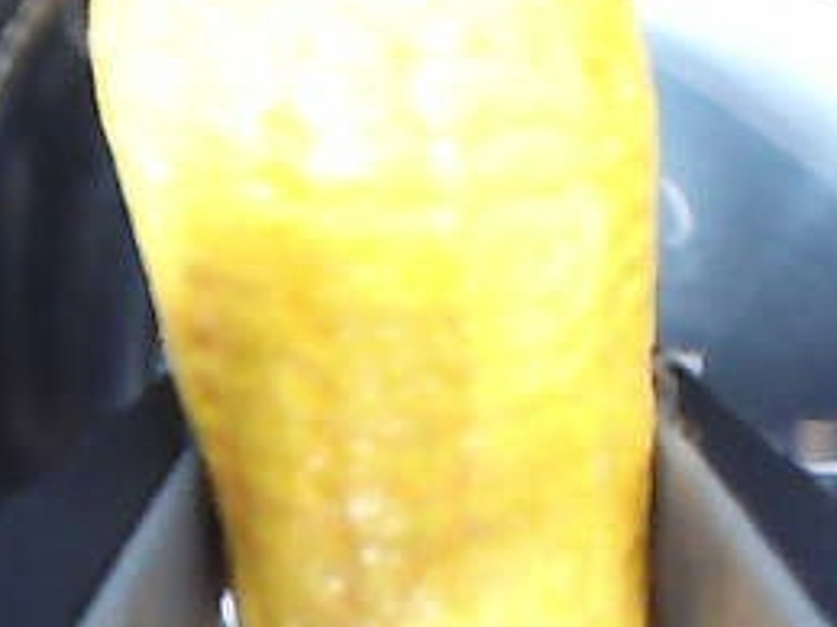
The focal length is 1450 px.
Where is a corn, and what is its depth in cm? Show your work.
Location: (379, 405)
Edge pixels: (176, 385), (655, 277)
Size in pixels = sqrt((655 - 176)^2 + (385 - 277)^2) = 491 px
True size: about 3.6 cm
Distance from the camera = focal length * true size / size in pixels = 1450 * 3.6 / 491 = 10.6 cm
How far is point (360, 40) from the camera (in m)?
0.093
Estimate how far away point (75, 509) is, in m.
0.096
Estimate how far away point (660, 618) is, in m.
0.106
